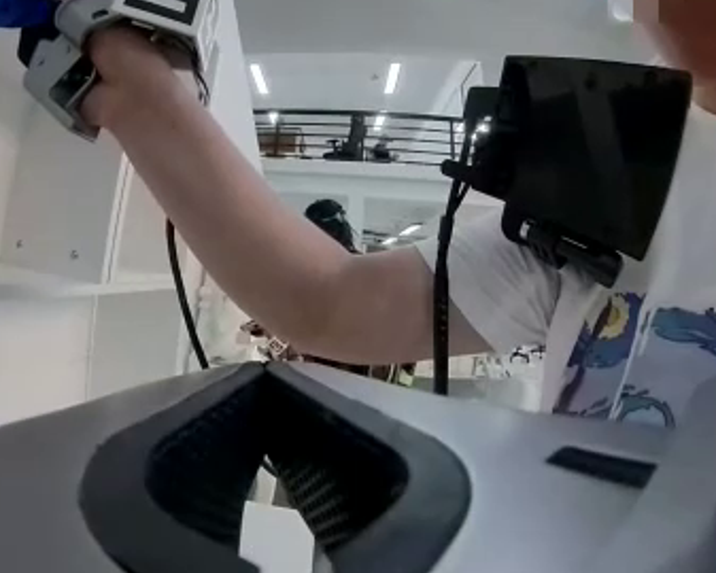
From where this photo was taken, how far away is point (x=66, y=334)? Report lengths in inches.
Somewhere near 21.6 inches.
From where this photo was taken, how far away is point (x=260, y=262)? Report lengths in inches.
Somewhere near 10.0 inches.
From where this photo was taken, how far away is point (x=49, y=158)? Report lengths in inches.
Somewhere near 13.0 inches.
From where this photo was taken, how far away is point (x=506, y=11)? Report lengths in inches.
Somewhere near 151.0 inches.
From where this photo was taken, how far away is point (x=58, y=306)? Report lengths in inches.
Somewhere near 20.2 inches.
